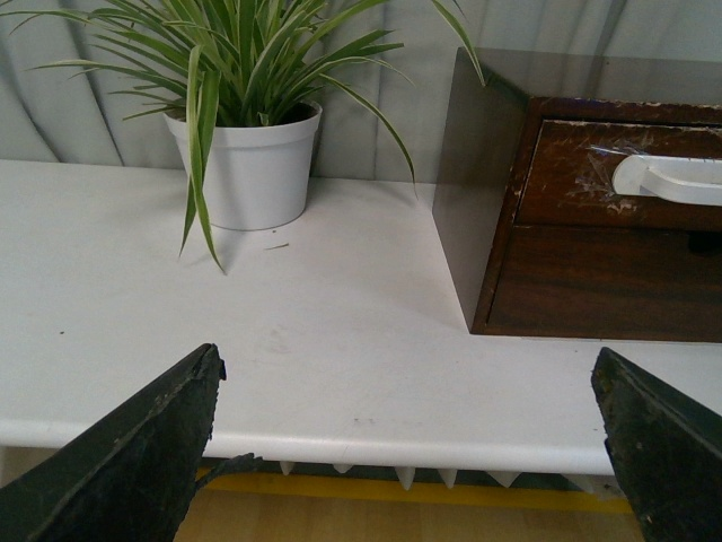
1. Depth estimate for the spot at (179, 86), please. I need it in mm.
488 millimeters
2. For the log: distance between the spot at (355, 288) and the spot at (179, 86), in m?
0.293 meters
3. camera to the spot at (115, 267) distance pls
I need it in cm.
46.9 centimeters
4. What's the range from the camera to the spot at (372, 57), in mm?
587 millimeters
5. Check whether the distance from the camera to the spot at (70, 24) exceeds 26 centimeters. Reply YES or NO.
YES
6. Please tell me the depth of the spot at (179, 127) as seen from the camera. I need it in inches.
18.9 inches
